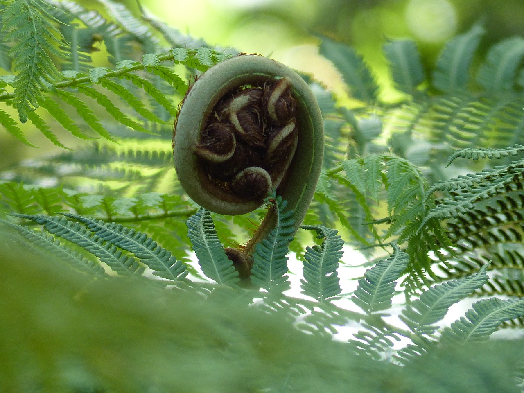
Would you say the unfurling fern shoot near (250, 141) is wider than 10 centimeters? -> nope
